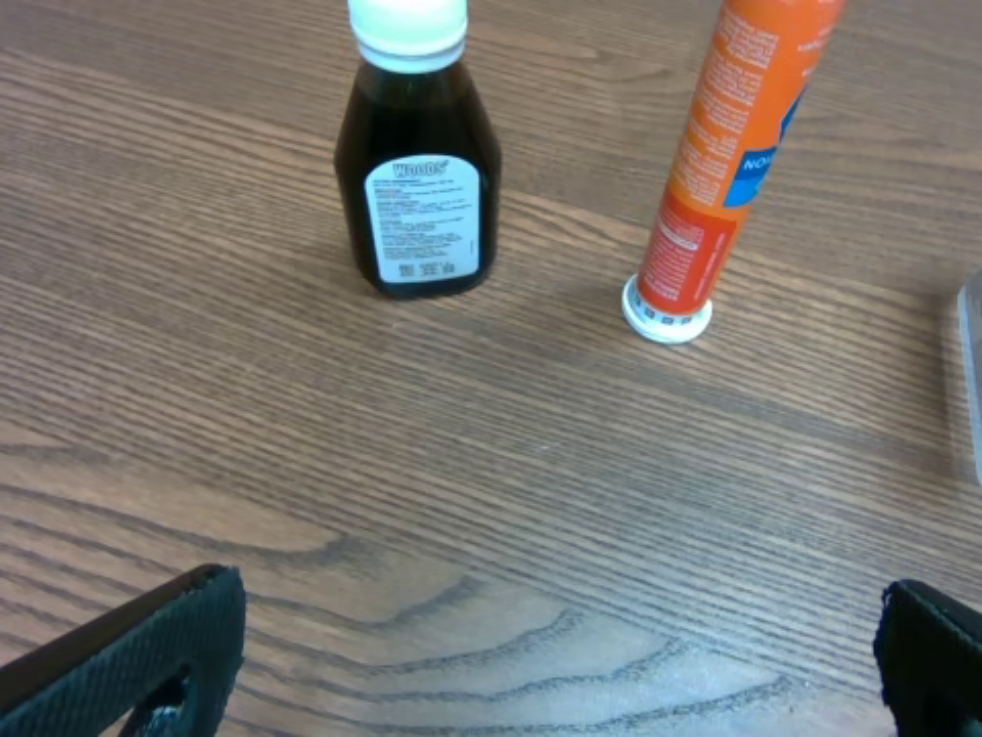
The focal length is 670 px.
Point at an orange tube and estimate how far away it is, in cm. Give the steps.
Pixel: (725, 152)
Edges: (681, 143), (764, 178)
Span in pixels = sqrt((764 - 681)^2 + (178 - 143)^2) = 90 px
True span ≈ 2.6 cm
Distance from the camera = focal length * true span / span in pixels = 670 * 2.6 / 90 = 19.4 cm
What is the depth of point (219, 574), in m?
0.090
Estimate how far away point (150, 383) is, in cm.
21.6
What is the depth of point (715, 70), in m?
0.168
